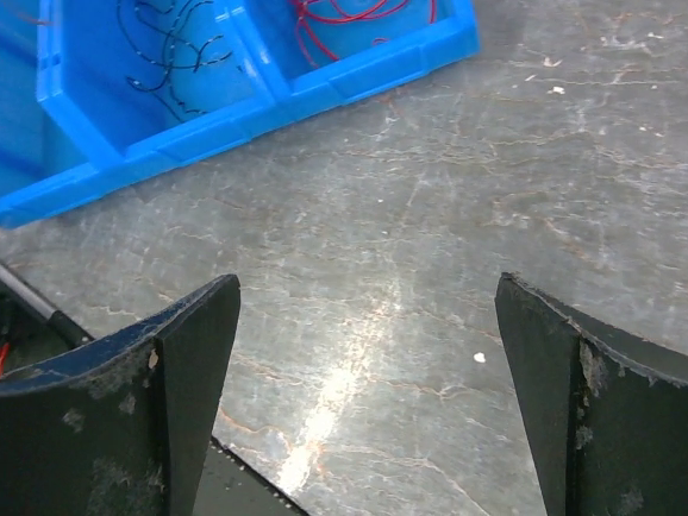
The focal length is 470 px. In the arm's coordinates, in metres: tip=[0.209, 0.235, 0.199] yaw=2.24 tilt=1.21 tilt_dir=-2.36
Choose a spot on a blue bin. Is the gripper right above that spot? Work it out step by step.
Blue bin: at (114, 31)
Spot straight below the gripper: (449, 337)
Error right in the image ~ -0.271 m
Error up in the image ~ 0.274 m
Image right, in the arm's axes = (cos(yaw), sin(yaw)) = (cos(2.24), sin(2.24)) = (-0.620, 0.784)
Image up, in the arm's axes = (-sin(yaw), cos(yaw)) = (-0.784, -0.620)
Move = error right * image right + error up * image up = -0.271 * (-0.620, 0.784) + 0.274 * (-0.784, -0.620) = (-0.047, -0.382) m
Goal = tip + move = (0.209, 0.235) + (-0.047, -0.382) = (0.162, -0.147) m
Distance to move = sqrt((-0.047)**2 + (-0.382)**2) = 0.385 m
Lined up (within 0.02 m)? 0.385 >= 0.02, so no
